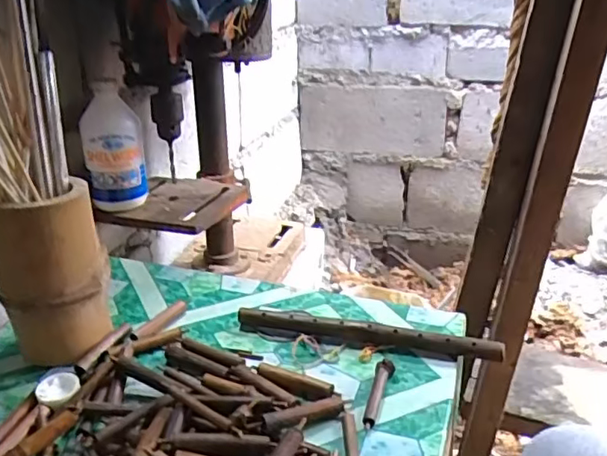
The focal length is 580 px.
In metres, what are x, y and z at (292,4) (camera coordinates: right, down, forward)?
(-0.031, -0.610, 1.591)

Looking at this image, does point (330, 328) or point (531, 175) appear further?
point (531, 175)

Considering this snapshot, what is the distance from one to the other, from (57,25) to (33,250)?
1.359 feet

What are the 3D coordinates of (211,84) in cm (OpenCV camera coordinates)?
(-13.6, -21.2, 86.7)

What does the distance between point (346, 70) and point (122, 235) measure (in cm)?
93.4

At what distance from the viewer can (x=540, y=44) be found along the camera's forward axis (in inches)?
24.74

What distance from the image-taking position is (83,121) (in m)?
0.750

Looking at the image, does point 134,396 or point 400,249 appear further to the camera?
point 400,249

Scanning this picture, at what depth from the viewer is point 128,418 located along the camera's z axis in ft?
1.358

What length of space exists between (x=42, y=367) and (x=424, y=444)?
0.319 meters

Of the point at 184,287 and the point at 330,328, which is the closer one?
the point at 330,328

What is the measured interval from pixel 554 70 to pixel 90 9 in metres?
0.546

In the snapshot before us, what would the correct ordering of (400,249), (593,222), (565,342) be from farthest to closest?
1. (400,249)
2. (593,222)
3. (565,342)

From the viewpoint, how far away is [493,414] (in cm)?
80.9

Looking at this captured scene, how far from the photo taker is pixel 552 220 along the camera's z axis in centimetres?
68.8

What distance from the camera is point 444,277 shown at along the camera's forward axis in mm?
1599

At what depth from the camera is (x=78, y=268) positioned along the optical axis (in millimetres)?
473

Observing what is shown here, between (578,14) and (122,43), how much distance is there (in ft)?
1.724

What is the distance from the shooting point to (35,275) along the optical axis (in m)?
0.455

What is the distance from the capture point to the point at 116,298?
58.4 centimetres

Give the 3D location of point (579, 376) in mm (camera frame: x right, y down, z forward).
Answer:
(438, 236, 928)

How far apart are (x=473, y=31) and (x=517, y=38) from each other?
87.7 centimetres

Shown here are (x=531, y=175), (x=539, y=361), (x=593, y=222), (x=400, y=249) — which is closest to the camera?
(x=531, y=175)
